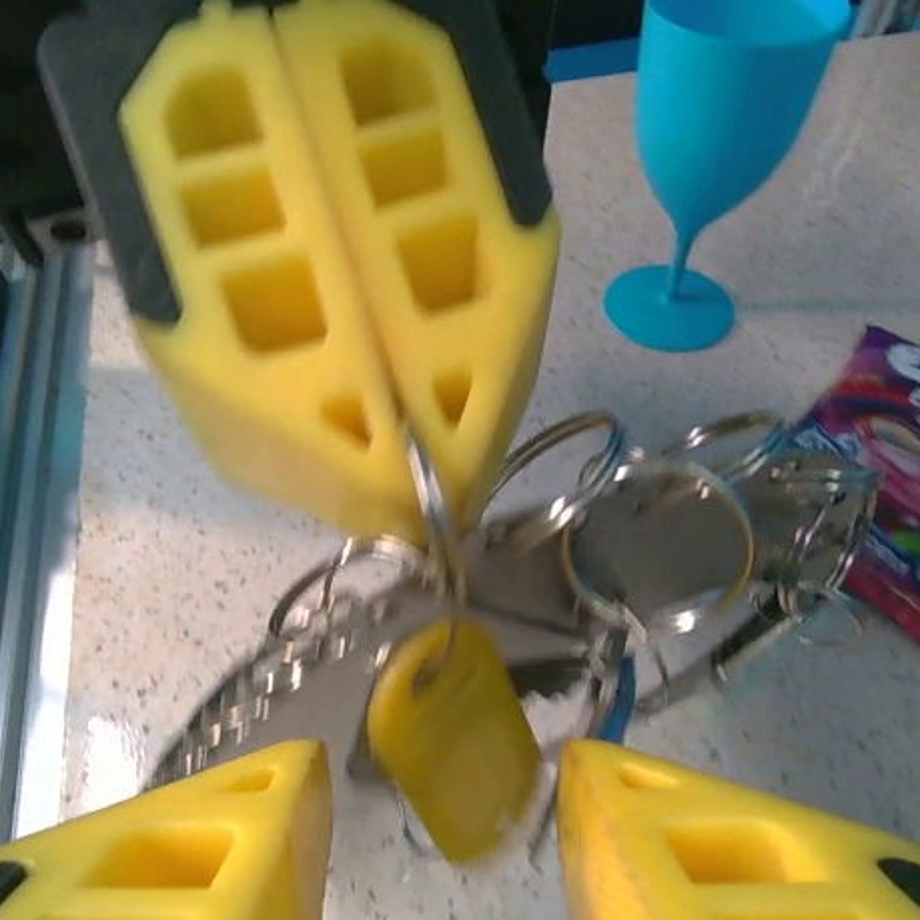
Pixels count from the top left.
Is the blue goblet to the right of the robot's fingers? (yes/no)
yes

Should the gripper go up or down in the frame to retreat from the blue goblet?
down

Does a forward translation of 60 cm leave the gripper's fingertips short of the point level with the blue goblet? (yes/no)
no

